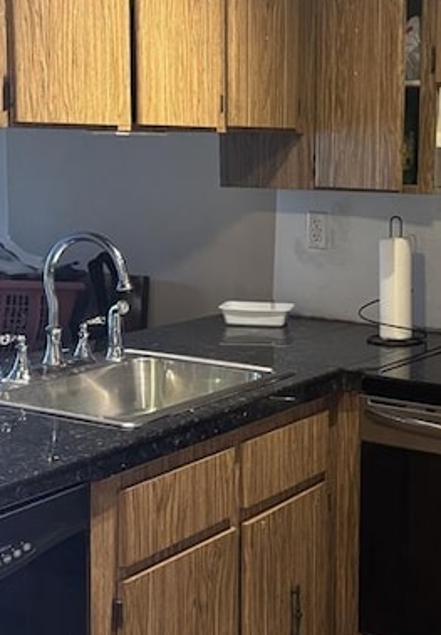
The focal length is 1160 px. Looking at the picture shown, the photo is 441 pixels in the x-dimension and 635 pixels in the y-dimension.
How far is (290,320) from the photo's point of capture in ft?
11.5

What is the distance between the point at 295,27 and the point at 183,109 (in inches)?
21.6

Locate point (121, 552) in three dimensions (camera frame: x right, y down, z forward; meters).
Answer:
(-0.18, 0.44, 2.23)

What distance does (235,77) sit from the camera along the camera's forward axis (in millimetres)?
2919

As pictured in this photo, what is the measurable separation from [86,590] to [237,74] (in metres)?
1.38

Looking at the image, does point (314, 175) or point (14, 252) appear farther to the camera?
point (14, 252)

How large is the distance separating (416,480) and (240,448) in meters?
0.46

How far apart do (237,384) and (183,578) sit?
497mm

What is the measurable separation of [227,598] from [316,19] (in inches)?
62.2

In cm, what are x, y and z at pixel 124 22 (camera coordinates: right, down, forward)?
(-21, -66, 256)

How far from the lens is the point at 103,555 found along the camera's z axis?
218cm

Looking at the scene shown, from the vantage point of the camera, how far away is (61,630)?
2.09 m

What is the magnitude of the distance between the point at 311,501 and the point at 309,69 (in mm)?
1193

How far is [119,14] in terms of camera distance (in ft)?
8.35

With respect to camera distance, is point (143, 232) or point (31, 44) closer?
point (31, 44)

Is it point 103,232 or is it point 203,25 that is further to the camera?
point 103,232

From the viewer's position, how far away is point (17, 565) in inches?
77.9

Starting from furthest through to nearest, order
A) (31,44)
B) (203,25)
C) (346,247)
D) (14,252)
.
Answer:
(14,252)
(346,247)
(203,25)
(31,44)

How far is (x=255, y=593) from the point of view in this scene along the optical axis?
8.63ft

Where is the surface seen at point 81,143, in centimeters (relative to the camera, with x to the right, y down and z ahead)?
(-46, -58, 387)

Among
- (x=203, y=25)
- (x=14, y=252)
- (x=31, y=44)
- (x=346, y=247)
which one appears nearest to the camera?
(x=31, y=44)

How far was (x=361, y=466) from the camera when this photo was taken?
281 cm

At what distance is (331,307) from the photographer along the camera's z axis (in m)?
3.50
